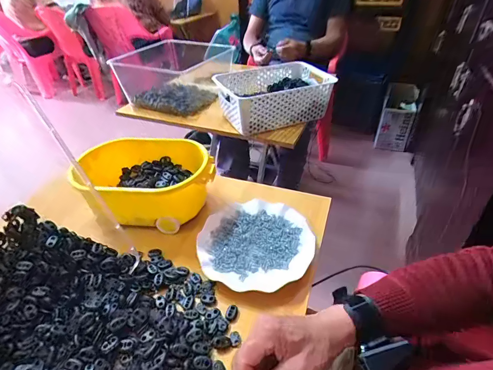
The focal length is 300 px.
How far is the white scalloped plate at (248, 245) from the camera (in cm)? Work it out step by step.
Edges: (196, 245), (316, 245)
Real size ≈ 20.0 cm
Size in pixels = 316 − 196 = 120 px
Depth = focal length × real size / size in pixels = 300 × 20.0 / 120 = 50.0 cm
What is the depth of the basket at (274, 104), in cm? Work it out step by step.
Edges: (218, 100), (337, 80)
Real size ≈ 35.3 cm
Size in pixels = √((337 − 218)² + (100 − 80)²) = 121 px
Depth = focal length × real size / size in pixels = 300 × 35.3 / 121 = 87.5 cm
